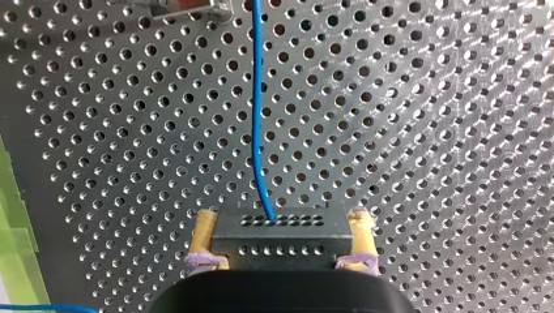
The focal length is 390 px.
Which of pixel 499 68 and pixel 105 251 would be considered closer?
pixel 499 68

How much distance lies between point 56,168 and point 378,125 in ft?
0.896

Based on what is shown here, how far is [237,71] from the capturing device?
30.7 cm

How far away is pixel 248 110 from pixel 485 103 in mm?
187

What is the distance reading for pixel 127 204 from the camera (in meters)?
0.346

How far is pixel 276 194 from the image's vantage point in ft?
1.115

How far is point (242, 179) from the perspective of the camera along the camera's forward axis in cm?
33.6

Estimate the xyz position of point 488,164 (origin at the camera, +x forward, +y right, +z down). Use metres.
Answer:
(0.327, 0.173, -0.002)

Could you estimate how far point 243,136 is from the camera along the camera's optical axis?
0.329 m

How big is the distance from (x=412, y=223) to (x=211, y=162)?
183 millimetres

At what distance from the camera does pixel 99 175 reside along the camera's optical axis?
338mm

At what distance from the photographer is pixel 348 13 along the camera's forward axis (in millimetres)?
292

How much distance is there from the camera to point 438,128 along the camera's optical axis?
0.318 meters

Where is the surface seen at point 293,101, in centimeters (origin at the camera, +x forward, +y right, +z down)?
(31.4, 1.2, -5.3)

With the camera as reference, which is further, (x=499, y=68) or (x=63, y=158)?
(x=63, y=158)

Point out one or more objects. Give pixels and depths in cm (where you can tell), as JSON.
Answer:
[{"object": "perforated table", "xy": [425, 131], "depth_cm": 31.9}, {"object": "black connector", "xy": [281, 241]}]

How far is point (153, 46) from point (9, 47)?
11.3 cm
